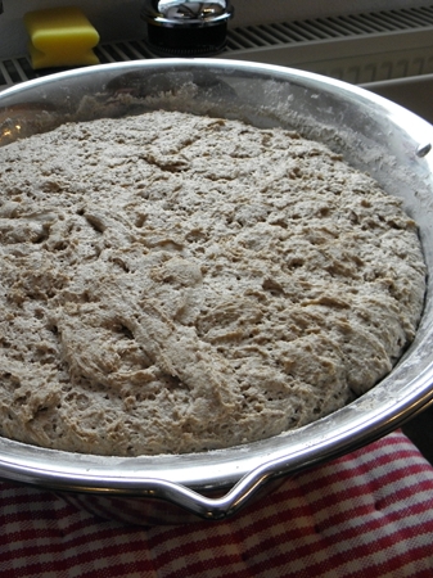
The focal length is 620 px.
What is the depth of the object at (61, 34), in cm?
70.2
